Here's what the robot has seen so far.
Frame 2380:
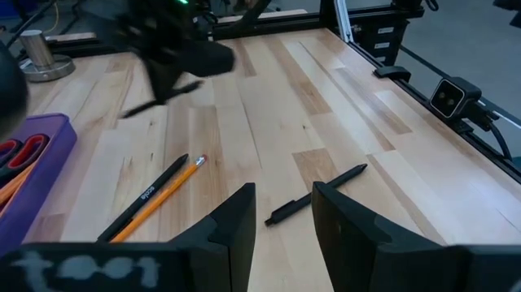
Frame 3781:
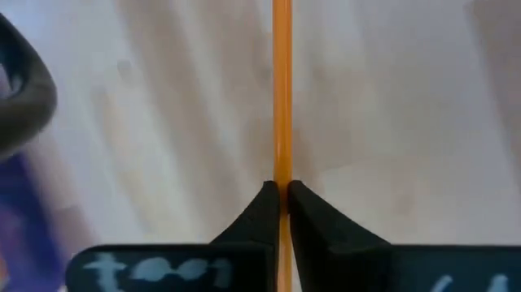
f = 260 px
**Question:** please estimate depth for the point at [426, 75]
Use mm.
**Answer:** 122 millimeters

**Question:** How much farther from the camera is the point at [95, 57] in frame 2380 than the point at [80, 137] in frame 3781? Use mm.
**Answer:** 436 millimeters

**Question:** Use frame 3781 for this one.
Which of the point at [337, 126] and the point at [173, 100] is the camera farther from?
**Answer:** The point at [173, 100]

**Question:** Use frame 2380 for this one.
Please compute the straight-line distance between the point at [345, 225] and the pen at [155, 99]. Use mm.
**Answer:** 346 millimeters

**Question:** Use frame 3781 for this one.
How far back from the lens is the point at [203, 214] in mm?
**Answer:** 167 millimeters

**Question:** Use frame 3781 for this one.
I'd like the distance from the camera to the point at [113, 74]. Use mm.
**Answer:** 168 millimeters

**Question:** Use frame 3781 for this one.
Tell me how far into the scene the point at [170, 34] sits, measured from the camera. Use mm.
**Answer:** 152 millimeters

